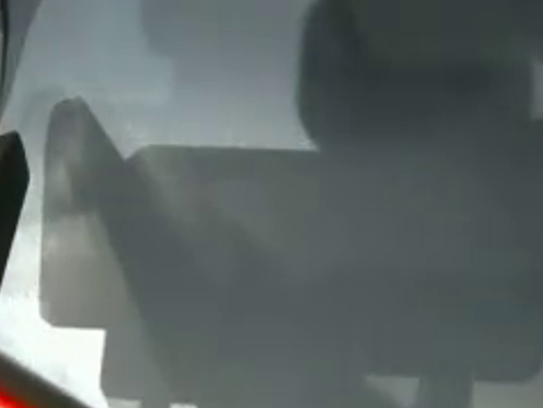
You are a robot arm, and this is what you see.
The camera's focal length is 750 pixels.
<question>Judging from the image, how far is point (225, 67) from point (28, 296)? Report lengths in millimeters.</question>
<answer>Around 62 mm</answer>
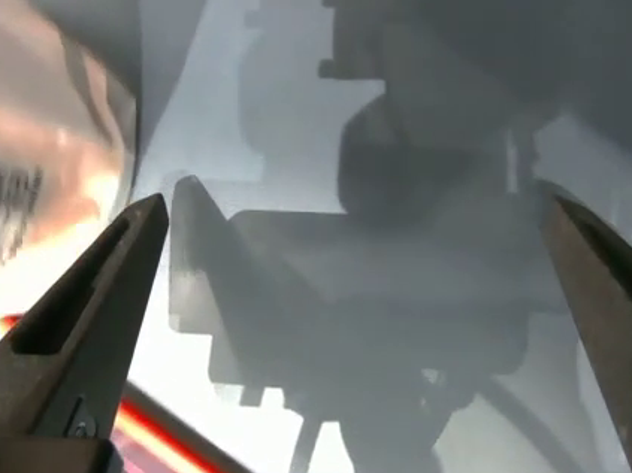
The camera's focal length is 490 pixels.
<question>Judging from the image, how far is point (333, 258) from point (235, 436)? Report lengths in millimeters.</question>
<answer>Around 60 mm</answer>
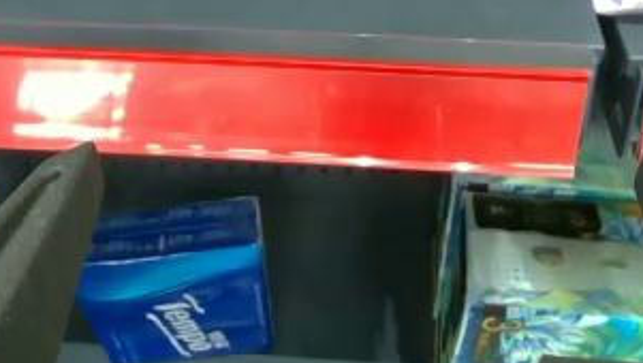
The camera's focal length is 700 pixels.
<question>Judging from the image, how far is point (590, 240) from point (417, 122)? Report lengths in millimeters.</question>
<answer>Around 254 mm</answer>
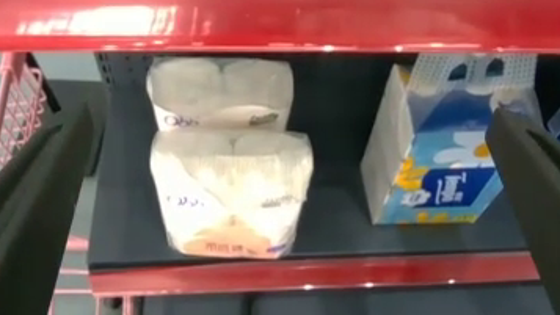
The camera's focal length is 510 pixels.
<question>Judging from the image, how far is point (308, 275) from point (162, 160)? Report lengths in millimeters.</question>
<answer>Around 270 mm</answer>
